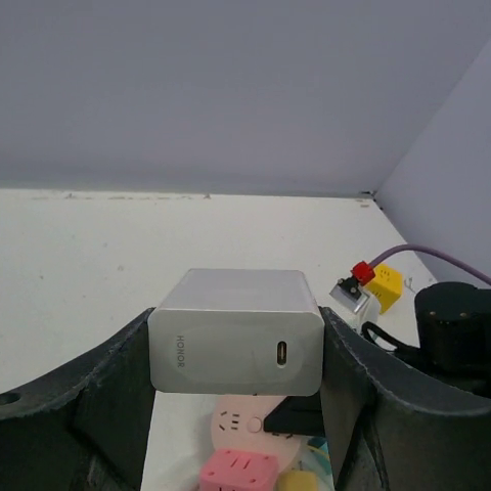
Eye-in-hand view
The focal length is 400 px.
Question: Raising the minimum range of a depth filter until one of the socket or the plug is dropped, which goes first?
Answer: The plug.

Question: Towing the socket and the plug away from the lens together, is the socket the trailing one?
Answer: No.

